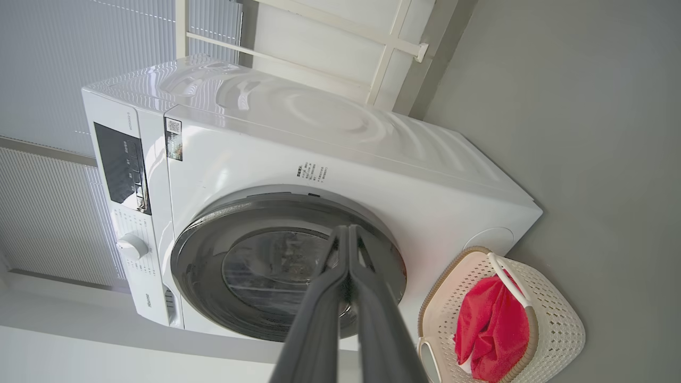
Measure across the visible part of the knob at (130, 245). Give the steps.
Real size ≈ 5.5 cm
Edge pixels: (123, 236), (140, 258)
Size in the image = sqrt((140 - 123)^2 + (258 - 236)^2) = 28 px
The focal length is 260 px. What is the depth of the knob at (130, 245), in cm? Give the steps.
Distance = focal length * real size / size in the image = 260 * 5.5 / 28 = 51.1 cm
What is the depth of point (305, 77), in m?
1.291
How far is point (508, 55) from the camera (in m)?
0.753
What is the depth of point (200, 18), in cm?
114.5
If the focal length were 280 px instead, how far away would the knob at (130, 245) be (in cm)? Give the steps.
Distance = focal length * real size / size in the image = 280 * 5.5 / 28 = 55.0 cm
